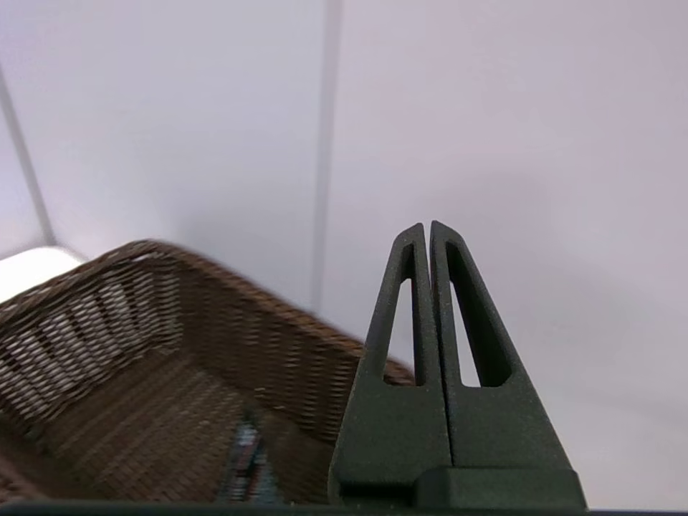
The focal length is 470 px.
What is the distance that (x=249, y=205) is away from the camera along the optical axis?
1.197ft

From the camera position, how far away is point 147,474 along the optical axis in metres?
0.36

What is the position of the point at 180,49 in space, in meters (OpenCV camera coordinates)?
(-0.113, -0.145, 0.337)

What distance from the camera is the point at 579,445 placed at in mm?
281

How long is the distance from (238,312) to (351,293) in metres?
0.11

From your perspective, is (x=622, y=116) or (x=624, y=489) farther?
(x=624, y=489)

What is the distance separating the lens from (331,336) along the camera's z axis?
36.4 cm

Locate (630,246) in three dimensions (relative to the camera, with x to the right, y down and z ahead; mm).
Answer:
(138, -6, 214)

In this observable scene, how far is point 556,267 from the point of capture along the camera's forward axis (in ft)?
0.79

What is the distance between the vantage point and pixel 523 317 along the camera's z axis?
0.27 metres

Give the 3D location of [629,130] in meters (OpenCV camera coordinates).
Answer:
(0.125, -0.056, 0.194)

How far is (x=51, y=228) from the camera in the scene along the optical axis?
0.60 meters

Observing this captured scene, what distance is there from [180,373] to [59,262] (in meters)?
0.28

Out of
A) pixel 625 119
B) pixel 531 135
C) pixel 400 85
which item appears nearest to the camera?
pixel 625 119

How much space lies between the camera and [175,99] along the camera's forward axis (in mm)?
362

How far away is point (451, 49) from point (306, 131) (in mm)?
110

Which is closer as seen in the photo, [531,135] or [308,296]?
[531,135]

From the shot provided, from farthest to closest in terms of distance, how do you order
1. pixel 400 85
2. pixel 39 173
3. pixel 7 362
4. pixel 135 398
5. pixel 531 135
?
pixel 39 173 > pixel 135 398 > pixel 7 362 > pixel 400 85 > pixel 531 135

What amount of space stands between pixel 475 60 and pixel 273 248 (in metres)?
0.21

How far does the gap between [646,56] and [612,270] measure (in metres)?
0.10

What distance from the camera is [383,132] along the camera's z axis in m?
0.27

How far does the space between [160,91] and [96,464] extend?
288 mm

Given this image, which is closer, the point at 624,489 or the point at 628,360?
the point at 628,360
